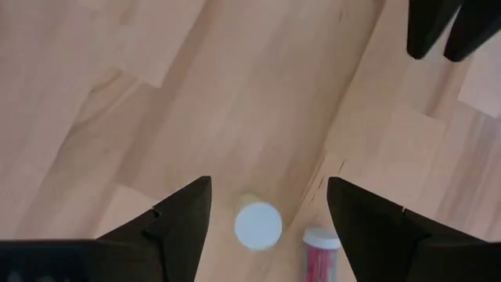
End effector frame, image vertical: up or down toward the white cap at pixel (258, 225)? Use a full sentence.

To aim directly at the white cap at pixel (258, 225), the end effector must shift, in its own camera frame, down.

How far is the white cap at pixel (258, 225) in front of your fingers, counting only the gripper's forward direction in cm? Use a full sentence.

Measured along the approach axis, the fingertips are short of the white cap at pixel (258, 225) by 1.3 centimetres.

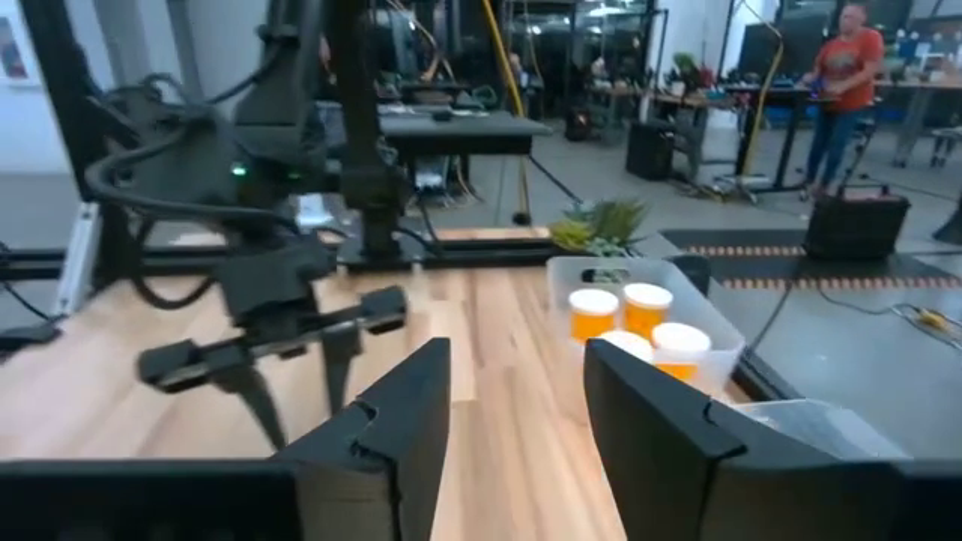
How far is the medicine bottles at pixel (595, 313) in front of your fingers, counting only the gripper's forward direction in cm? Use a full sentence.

Measured along the approach axis, the fingertips are short of the medicine bottles at pixel (595, 313) by 31.8 centimetres.

